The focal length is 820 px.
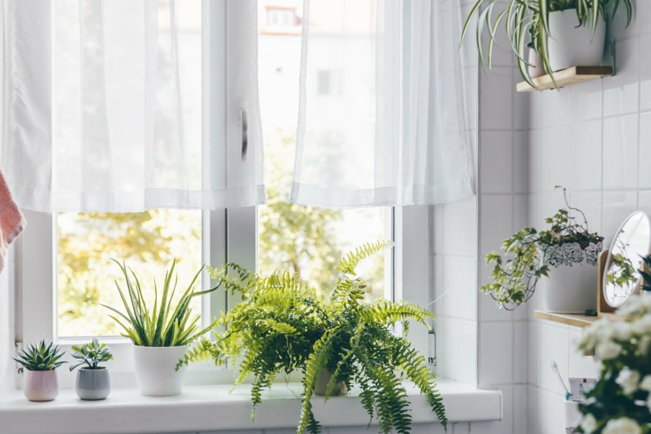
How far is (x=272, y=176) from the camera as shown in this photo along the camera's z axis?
2177 mm

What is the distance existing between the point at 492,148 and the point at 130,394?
1101mm

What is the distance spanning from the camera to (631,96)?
5.64 feet

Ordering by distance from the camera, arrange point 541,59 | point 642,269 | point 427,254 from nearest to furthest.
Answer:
point 642,269, point 541,59, point 427,254

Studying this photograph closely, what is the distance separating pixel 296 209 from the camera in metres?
2.20

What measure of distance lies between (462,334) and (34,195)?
3.71 ft

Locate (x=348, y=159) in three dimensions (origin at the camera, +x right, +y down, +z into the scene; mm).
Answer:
(58, -144, 2074)

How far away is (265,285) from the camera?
6.49 ft

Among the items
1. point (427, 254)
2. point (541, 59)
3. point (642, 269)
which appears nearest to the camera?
point (642, 269)

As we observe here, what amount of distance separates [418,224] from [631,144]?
694 mm

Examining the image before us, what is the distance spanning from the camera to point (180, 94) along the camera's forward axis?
78.0 inches

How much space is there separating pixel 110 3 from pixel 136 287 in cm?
69

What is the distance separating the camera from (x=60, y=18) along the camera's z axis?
1934 millimetres

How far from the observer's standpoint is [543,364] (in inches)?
80.9

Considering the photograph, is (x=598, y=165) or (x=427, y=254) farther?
(x=427, y=254)

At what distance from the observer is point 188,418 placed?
1.87m

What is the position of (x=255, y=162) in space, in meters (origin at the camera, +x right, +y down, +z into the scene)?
(-0.17, -0.14, 2.02)

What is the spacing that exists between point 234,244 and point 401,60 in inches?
25.1

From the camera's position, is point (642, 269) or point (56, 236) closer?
point (642, 269)

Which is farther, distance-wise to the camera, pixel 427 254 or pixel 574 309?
pixel 427 254

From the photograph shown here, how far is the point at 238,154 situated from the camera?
6.68 feet

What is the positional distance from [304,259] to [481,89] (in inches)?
25.2

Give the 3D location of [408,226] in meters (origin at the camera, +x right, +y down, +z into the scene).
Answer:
(0.23, 0.03, 2.27)
